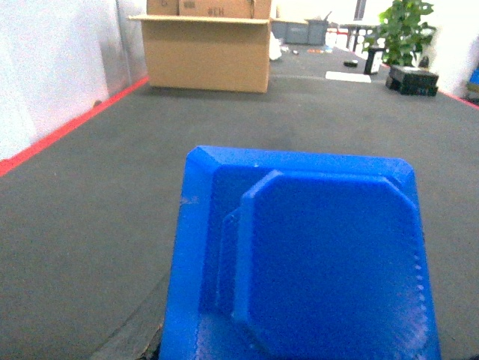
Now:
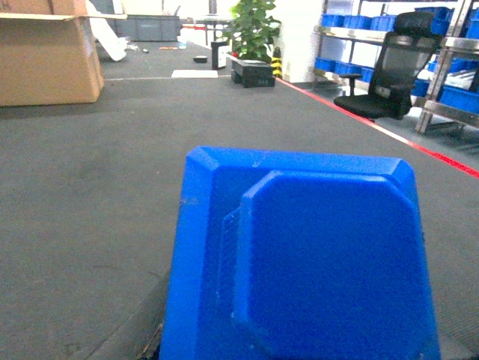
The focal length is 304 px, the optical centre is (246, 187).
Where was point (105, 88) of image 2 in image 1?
[270, 83]
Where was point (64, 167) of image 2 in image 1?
[255, 141]
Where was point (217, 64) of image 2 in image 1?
[370, 69]
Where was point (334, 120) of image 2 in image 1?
out of view
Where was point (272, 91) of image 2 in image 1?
[432, 101]
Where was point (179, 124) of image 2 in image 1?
[342, 120]
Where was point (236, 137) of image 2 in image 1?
[400, 139]
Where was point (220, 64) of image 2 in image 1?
[373, 70]
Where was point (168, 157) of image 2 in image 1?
[339, 147]
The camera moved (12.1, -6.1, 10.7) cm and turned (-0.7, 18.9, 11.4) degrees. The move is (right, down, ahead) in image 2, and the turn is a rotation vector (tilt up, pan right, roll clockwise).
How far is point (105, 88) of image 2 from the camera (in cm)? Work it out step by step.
Same point in image 1: (270, 83)
Lens distortion: small
Corrected for the turn = (270, 83) rotated by (0.7, -18.9, -11.4) degrees = (146, 82)
Disparity in x = 146 - 105 = 41 px
Pixels from centre = 146 - 246 = -100 px
Depth = (focal length * move right - pixels from centre * move ahead) / disparity = (304 * 12.1 - (-100) * 10.7) / 41 = (3678.4 - (-1070)) / 41 = 4748.4 / 41 = 115.8 cm
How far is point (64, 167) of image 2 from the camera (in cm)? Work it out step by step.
Same point in image 1: (255, 141)
Lens distortion: small
Corrected for the turn = (255, 141) rotated by (0.7, -18.9, -11.4) degrees = (142, 144)
Disparity in x = 142 - 64 = 78 px
Pixels from centre = 142 - 246 = -104 px
Depth = (focal length * move right - pixels from centre * move ahead) / disparity = (304 * 12.1 - (-104) * 10.7) / 78 = (3678.4 - (-1112.8)) / 78 = 4791.2 / 78 = 61.4 cm
